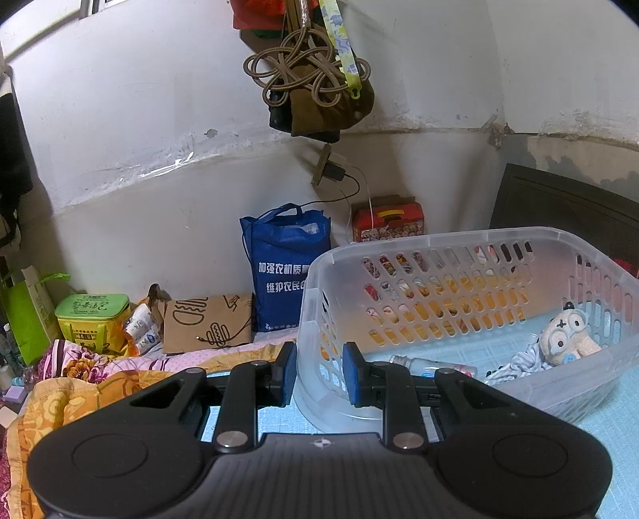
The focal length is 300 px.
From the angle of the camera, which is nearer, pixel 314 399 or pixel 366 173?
pixel 314 399

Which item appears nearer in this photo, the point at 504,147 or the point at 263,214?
the point at 263,214

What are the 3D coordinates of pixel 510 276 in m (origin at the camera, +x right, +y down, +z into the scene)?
(0.200, -0.008, 0.268)

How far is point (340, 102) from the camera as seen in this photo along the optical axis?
62.4cm

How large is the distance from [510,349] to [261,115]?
34.75 inches

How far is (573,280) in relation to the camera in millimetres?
227

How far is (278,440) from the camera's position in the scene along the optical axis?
63 millimetres

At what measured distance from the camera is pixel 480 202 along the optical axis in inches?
45.22

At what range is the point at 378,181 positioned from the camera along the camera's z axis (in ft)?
3.297

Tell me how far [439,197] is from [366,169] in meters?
0.340

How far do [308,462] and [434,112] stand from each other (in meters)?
1.196

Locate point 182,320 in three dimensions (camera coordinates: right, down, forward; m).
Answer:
(-0.460, 0.124, 0.919)

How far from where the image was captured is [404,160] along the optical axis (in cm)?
99.3

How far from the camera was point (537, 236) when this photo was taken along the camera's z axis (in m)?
0.249

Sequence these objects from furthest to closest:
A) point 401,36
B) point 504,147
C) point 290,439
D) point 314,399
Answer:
1. point 504,147
2. point 401,36
3. point 314,399
4. point 290,439

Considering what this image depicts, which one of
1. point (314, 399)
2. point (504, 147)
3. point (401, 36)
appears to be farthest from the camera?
point (504, 147)

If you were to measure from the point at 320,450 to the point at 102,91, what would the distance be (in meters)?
1.095

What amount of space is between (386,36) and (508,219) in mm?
887

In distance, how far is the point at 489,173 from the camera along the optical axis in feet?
3.597

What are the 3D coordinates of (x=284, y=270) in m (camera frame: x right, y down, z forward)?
(-0.105, -0.037, 0.869)

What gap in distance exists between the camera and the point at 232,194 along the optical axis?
2.881 feet

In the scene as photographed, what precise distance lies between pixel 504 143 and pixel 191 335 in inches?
58.88

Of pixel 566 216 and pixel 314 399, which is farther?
pixel 566 216
